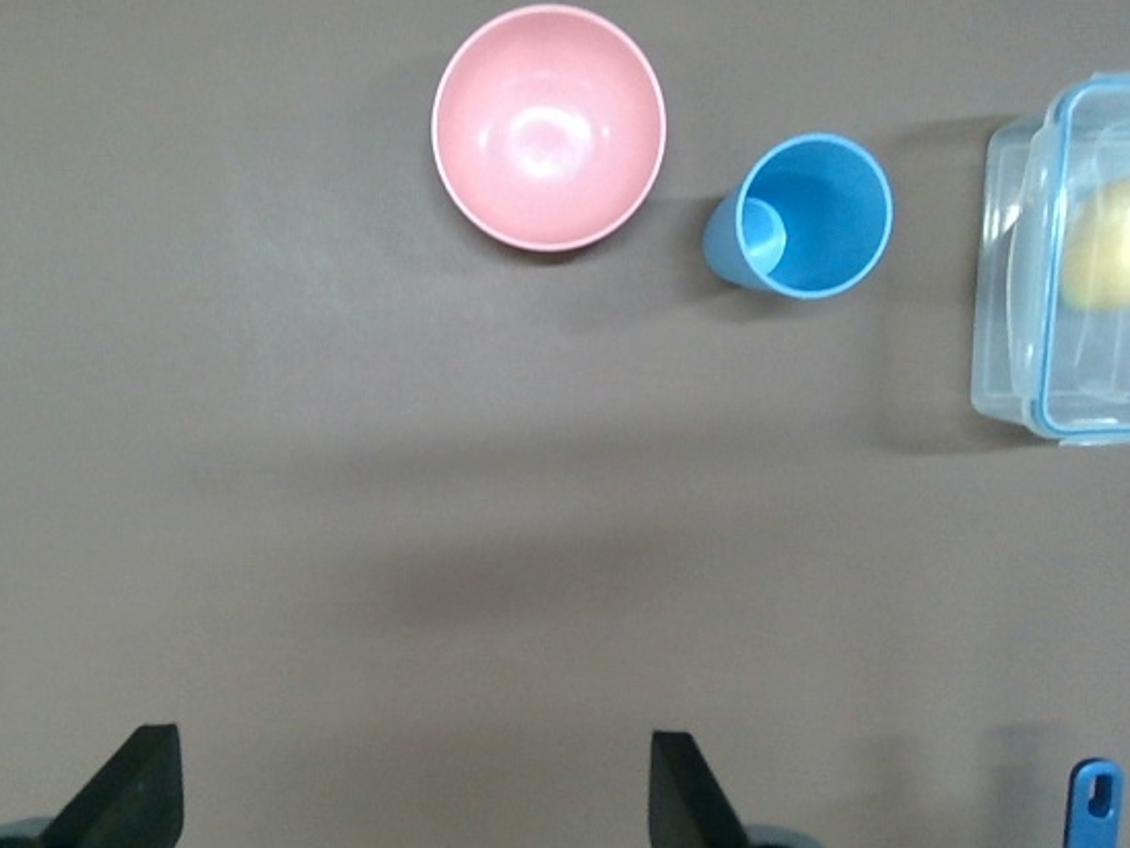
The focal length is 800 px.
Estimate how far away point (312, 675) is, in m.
0.56
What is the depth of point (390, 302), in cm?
52.1
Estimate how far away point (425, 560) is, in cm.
54.5
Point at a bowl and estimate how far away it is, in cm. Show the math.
Location: (549, 114)
Edges: (548, 5), (548, 250)
Apparent size = 250 - 5 = 245 px
Physical size ~ 13.7 cm
Distance = focal length * physical size / apparent size = 800 * 13.7 / 245 = 44.7 cm
